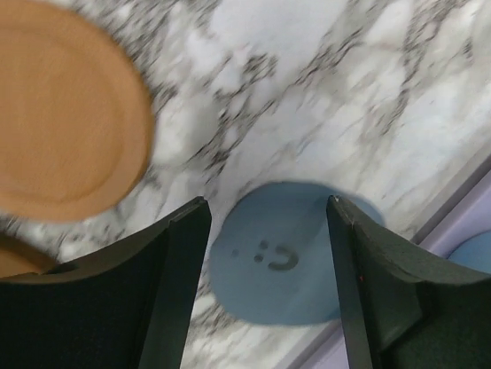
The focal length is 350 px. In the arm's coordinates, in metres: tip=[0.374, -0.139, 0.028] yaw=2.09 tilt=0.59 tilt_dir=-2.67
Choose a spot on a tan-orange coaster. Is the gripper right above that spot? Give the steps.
Tan-orange coaster: pixel (19, 258)
Where the gripper would land: (268, 195)
Gap right in the image: about -0.110 m
Gap up in the image: about -0.023 m
Image right, in the arm's axes = (cos(yaw), sin(yaw)) = (cos(2.09), sin(2.09)) = (-0.496, 0.868)
Image up, in the arm's axes = (-sin(yaw), cos(yaw)) = (-0.868, -0.496)
Move = gap right * image right + gap up * image up = -0.110 * (-0.496, 0.868) + (-0.023) * (-0.868, -0.496) = (0.075, -0.084) m
Target = tip + move = (0.374, -0.139) + (0.075, -0.084) = (0.449, -0.223) m
Length of the move = sqrt(0.075^2 + (-0.084)^2) = 0.113 m
Lined up (within 0.02 m)? 0.113 >= 0.02, so no
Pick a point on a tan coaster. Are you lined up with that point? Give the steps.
Tan coaster: pixel (75, 120)
Where the gripper would land: (268, 195)
Gap right in the image: about -0.075 m
Gap up in the image: about 0.037 m
Image right, in the arm's axes = (cos(yaw), sin(yaw)) = (cos(2.09), sin(2.09)) = (-0.496, 0.868)
Image up, in the arm's axes = (-sin(yaw), cos(yaw)) = (-0.868, -0.496)
Move = gap right * image right + gap up * image up = -0.075 * (-0.496, 0.868) + 0.037 * (-0.868, -0.496) = (0.005, -0.083) m
Target = tip + move = (0.374, -0.139) + (0.005, -0.083) = (0.379, -0.222) m
Length of the move = sqrt(0.005^2 + (-0.083)^2) = 0.083 m
Lined up (within 0.02 m)? 0.083 >= 0.02, so no
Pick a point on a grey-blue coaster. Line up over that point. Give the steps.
Grey-blue coaster: pixel (270, 260)
Where the gripper would land: (268, 195)
Gap right in the image: about 0.000 m
Gap up in the image: about -0.034 m
Image right, in the arm's axes = (cos(yaw), sin(yaw)) = (cos(2.09), sin(2.09)) = (-0.496, 0.868)
Image up, in the arm's axes = (-sin(yaw), cos(yaw)) = (-0.868, -0.496)
Move = gap right * image right + gap up * image up = 0.000 * (-0.496, 0.868) + (-0.034) * (-0.868, -0.496) = (0.030, 0.017) m
Target = tip + move = (0.374, -0.139) + (0.030, 0.017) = (0.404, -0.122) m
Length of the move = sqrt(0.030^2 + 0.017^2) = 0.034 m
Lined up before the move (within 0.02 m)? 0.034 >= 0.02, so no
